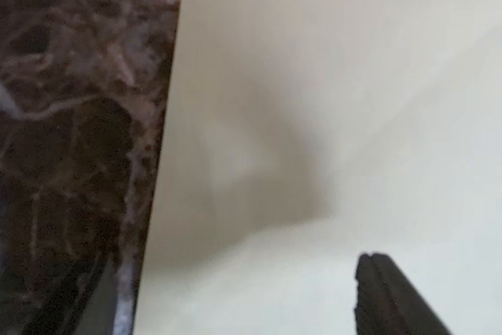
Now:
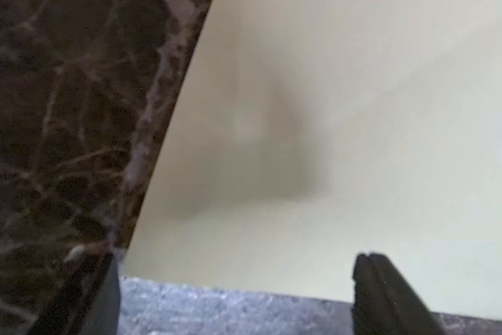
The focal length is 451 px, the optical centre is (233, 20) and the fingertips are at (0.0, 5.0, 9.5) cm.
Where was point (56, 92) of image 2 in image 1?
[37, 216]
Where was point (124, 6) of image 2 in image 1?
[84, 123]
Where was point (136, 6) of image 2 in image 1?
[96, 120]
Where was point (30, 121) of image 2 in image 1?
[18, 249]
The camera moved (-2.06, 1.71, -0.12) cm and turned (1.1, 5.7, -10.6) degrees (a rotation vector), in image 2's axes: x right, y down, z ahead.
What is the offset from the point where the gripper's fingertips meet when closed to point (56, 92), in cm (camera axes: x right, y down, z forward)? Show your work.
Match in image 1: (37, 216)
Lens distortion: small
With the camera's turn undone = (37, 216) rotated by (-1.1, -5.7, 10.6) degrees = (-57, 191)
Parallax in x = -57 - 56 = -113 px
Pixels from centre = -57 - 233 = -290 px
Depth = (focal length × move right - pixels from centre × move ahead) / parallax = (451 × (-2.06) - (-290) × (-0.12)) / (-113) = (-929.06 - 34.8) / (-113) = -963.86 / (-113) = 8.5 cm
Right of the camera = (x - centre x) × depth / focal length = (56 - 233) × 8.5 / 451 = -3.3 cm
Down from the camera = (y - centre y) × depth / focal length = (92 - 20) × 8.5 / 451 = 1.4 cm
Offset = (right, down, depth) - fingertips = (-3.3, 1.4, 8.5) - (0.0, 5.0, 9.5) = (-3.3, -3.6, -1.0) cm
Between the fingers? no
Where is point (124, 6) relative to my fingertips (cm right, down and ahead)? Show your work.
Match in image 1: (84, 123)
Lens distortion: small
With the camera's turn undone = (84, 123) rotated by (-1.1, -5.7, 10.6) degrees = (14, 102)
Parallax in x = 14 - 124 = -110 px
Pixels from centre = 14 - 233 = -219 px
Depth = (focal length × move right - pixels from centre × move ahead) / parallax = (451 × (-2.06) - (-219) × (-0.12)) / (-110) = (-929.06 - 26.28) / (-110) = -955.34 / (-110) = 8.7 cm
Right of the camera = (x - centre x) × depth / focal length = (124 - 233) × 8.7 / 451 = -2.1 cm
Down from the camera = (y - centre y) × depth / focal length = (6 - 20) × 8.7 / 451 = -0.3 cm
Offset = (right, down, depth) - fingertips = (-2.1, -0.3, 8.7) - (0.0, 5.0, 9.5) = (-2.1, -5.3, -0.8) cm
Between the fingers? no
